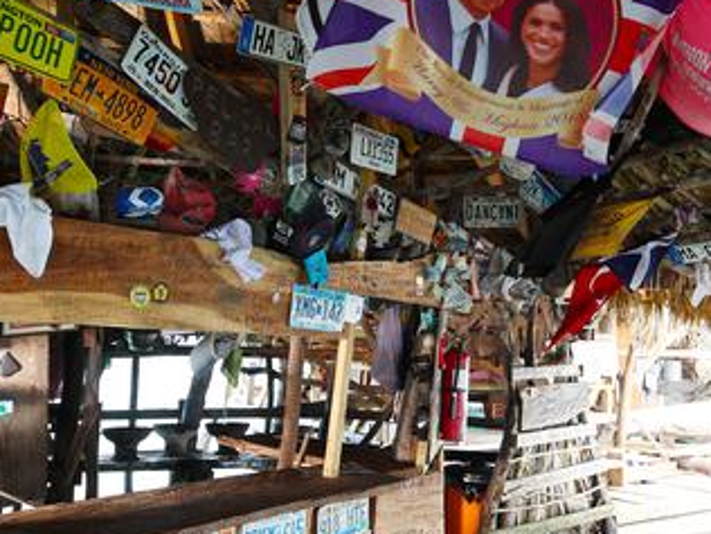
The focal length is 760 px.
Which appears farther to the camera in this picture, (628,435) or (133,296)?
(628,435)

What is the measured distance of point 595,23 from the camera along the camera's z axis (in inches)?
119

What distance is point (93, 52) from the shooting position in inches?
148

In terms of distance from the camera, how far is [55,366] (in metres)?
9.23

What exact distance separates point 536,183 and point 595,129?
334 centimetres

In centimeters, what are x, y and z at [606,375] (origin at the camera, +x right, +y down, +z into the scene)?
(506, 217, 1492)

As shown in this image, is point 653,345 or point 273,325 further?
point 653,345

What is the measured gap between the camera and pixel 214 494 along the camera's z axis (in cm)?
555

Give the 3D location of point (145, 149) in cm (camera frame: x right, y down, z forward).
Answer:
(-144, -82, 543)

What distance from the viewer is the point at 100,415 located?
9295 millimetres

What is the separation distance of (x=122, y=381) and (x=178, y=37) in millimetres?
10282

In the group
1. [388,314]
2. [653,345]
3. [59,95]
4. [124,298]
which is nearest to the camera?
[59,95]

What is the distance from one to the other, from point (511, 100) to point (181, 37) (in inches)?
92.8

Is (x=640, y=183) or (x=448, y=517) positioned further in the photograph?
(x=448, y=517)

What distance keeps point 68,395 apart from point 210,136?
5.63m

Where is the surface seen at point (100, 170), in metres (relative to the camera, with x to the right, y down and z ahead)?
(-1.60, -0.63, 5.04)

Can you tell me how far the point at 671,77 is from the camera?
350 centimetres

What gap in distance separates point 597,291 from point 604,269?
0.40m

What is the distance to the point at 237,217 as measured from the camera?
5074mm

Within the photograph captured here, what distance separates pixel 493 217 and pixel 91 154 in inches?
164

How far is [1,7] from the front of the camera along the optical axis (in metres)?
3.17

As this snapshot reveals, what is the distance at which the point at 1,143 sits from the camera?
4.27 m

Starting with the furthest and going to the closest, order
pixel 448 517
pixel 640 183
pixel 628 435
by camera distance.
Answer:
pixel 628 435
pixel 448 517
pixel 640 183
